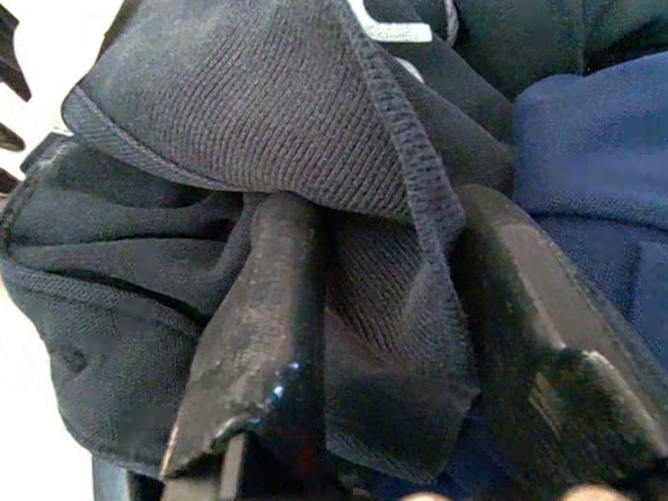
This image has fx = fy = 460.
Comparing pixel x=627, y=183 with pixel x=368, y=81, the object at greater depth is pixel x=627, y=183.
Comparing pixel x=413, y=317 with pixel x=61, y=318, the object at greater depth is pixel x=61, y=318.
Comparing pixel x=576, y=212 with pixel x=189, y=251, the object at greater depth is pixel x=189, y=251.
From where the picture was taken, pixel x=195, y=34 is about 10 centimetres away.
